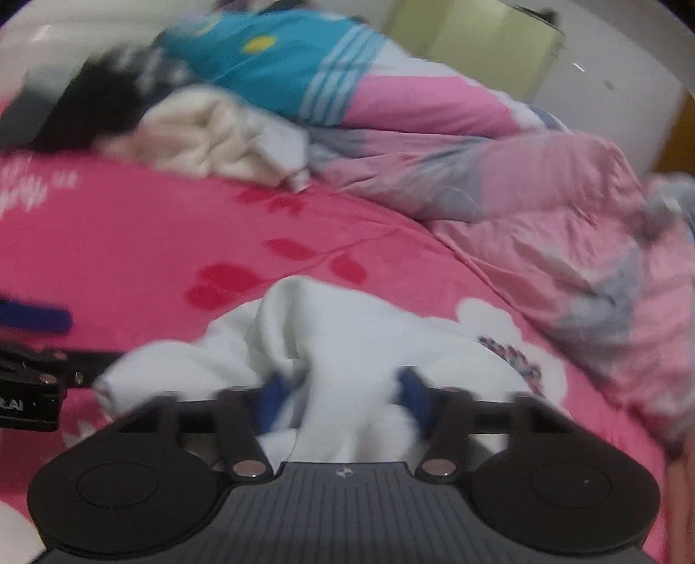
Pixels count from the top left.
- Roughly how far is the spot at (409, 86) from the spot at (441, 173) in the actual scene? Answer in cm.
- roughly 18.8 centimetres
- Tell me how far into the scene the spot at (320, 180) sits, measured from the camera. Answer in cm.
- roughly 52.1 centimetres
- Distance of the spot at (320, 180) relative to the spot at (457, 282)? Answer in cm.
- roughly 27.7 centimetres
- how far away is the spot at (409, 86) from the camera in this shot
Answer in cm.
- roughly 50.2 centimetres
